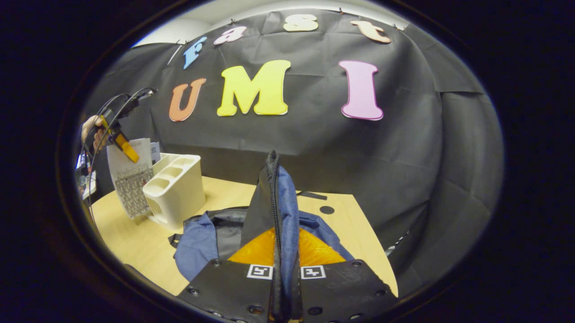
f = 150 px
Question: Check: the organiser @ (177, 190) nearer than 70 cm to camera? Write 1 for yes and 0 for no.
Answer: 1

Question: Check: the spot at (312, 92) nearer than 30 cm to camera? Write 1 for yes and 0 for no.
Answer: 0

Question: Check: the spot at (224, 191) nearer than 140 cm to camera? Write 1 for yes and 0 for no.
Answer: 1

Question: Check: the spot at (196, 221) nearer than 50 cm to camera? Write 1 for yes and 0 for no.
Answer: 1

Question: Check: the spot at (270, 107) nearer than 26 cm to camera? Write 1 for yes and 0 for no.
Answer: 0

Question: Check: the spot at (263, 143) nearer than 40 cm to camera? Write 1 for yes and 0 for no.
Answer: 0

